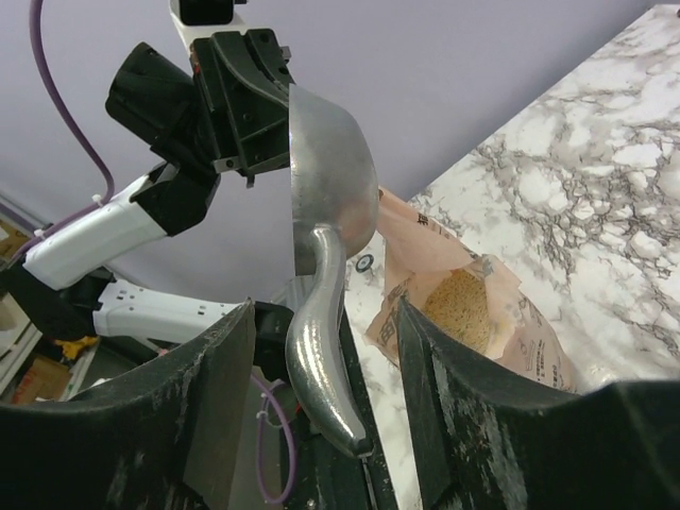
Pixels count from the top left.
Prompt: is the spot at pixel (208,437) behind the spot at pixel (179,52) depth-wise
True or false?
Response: false

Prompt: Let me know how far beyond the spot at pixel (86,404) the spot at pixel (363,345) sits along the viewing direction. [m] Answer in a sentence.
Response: It's 0.564 metres farther away.

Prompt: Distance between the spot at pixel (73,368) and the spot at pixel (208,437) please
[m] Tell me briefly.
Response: Close to 2.595 metres.

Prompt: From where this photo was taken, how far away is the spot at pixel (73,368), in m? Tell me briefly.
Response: Depth: 2.203 metres.

